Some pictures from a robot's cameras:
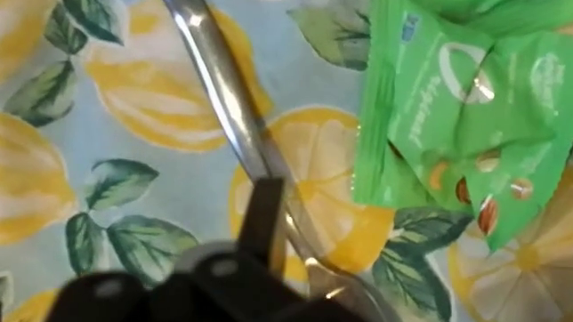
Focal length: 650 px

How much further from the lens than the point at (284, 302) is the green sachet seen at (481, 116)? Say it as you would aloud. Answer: Five inches.
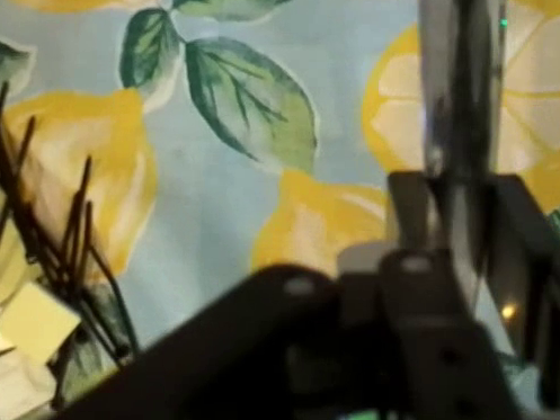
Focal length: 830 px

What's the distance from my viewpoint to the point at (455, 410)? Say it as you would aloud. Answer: Four inches.
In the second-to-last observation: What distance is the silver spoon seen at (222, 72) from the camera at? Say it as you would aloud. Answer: Eleven inches.
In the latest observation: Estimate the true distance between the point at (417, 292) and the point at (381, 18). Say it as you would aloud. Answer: Six inches.
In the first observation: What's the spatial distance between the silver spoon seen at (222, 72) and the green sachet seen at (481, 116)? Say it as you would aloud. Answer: Four inches.
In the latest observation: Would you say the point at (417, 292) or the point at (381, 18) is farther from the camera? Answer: The point at (381, 18).
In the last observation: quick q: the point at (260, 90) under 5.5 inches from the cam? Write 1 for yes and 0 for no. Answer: 0
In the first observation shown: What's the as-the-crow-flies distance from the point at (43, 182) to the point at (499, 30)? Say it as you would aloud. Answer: Nine inches.
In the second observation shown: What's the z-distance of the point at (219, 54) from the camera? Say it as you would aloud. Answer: Eleven inches.
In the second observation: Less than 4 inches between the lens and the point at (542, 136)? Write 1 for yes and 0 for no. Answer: 0
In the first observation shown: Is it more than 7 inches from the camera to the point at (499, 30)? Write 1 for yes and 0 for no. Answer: 1
